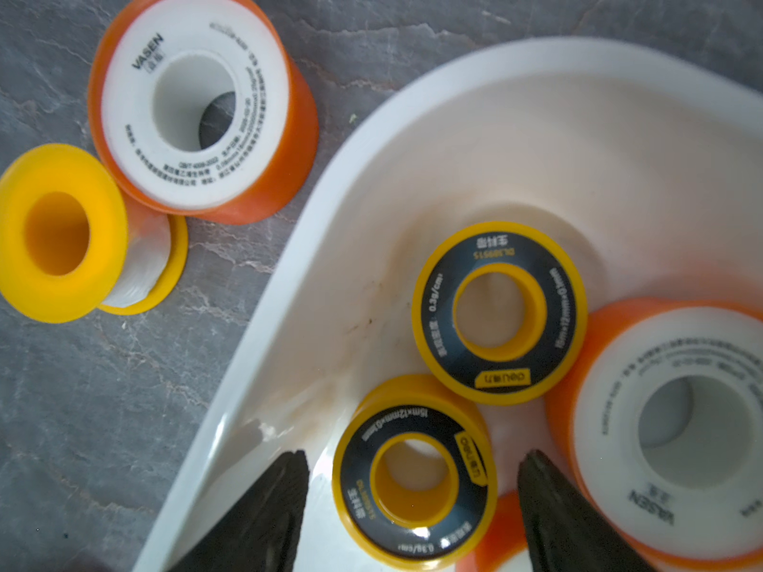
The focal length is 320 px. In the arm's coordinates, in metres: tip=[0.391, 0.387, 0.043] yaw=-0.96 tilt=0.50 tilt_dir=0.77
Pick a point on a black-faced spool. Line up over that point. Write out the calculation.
Black-faced spool: at (359, 495)
Going straight down, the gripper lands at: (415, 452)
Offset right in the picture ≈ -0.019 m
Offset up in the picture ≈ -0.015 m
Picture right, in the arm's axes = (cos(yaw), sin(yaw)) = (cos(-0.96), sin(-0.96)) = (0.574, -0.819)
Picture up, in the arm's axes = (-sin(yaw), cos(yaw)) = (0.819, 0.574)
Move = offset right * picture right + offset up * picture up = -0.019 * (0.574, -0.819) + (-0.015) * (0.819, 0.574) = (-0.023, 0.007) m
Target = tip + move = (0.391, 0.387) + (-0.023, 0.007) = (0.368, 0.394) m
Length of the move = sqrt((-0.023)^2 + 0.007^2) = 0.024 m
Lined up before moving (within 0.02 m)? 0.024 >= 0.02, so no
